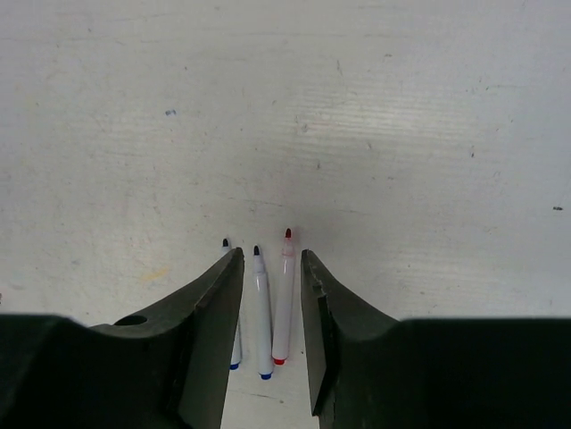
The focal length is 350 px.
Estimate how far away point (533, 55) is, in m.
0.171
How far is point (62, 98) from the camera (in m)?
0.226
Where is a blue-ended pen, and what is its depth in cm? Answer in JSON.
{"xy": [263, 307], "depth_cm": 21.7}
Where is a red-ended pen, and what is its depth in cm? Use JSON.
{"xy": [284, 299], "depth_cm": 21.8}
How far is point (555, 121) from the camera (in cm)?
17.4
